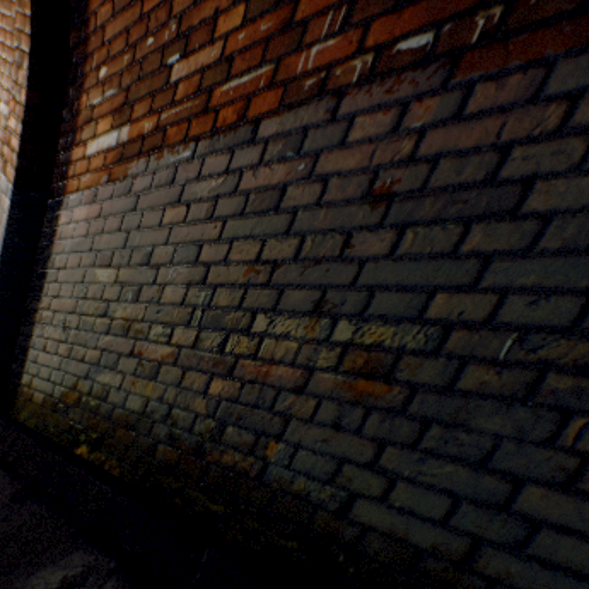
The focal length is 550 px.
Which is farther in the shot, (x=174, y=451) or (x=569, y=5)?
(x=174, y=451)

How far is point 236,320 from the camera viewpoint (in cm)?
194

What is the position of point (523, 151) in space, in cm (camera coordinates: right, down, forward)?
(50, -32, 131)

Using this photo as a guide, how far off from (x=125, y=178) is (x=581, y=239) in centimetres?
194

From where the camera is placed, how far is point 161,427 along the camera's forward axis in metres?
2.22

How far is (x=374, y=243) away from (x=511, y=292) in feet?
1.29

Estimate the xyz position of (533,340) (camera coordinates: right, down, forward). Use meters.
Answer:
(0.51, 0.10, 1.27)

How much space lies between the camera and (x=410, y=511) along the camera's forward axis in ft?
4.72

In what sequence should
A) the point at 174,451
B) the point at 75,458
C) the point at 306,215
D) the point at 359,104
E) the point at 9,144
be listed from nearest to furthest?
1. the point at 359,104
2. the point at 306,215
3. the point at 174,451
4. the point at 75,458
5. the point at 9,144

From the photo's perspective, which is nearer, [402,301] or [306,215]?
[402,301]

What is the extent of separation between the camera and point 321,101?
1.71m

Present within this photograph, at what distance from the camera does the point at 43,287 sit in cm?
315

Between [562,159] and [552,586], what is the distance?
90 cm

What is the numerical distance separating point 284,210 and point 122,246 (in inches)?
41.7

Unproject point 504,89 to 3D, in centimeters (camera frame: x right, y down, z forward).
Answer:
(47, -46, 135)

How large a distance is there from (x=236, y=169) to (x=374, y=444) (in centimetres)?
106

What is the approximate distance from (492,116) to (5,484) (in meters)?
2.89

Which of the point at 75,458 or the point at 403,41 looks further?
the point at 75,458

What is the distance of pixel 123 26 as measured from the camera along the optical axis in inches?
97.6

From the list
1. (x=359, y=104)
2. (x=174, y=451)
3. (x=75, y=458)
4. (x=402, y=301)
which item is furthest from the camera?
(x=75, y=458)

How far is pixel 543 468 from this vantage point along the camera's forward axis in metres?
1.24

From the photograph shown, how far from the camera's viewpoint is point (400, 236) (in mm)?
1509

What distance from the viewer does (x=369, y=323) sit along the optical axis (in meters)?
1.56
